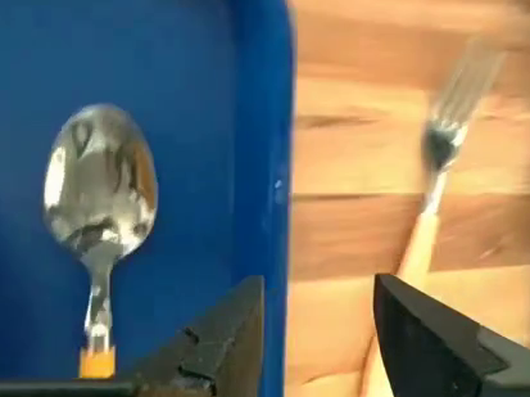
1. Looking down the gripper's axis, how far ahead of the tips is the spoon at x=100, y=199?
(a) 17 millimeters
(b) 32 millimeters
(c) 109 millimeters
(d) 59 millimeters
(d) 59 millimeters
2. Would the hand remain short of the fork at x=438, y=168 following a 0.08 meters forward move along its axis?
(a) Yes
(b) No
(a) Yes
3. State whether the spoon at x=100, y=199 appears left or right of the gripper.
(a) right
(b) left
(b) left
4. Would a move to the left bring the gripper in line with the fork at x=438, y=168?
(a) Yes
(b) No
(b) No
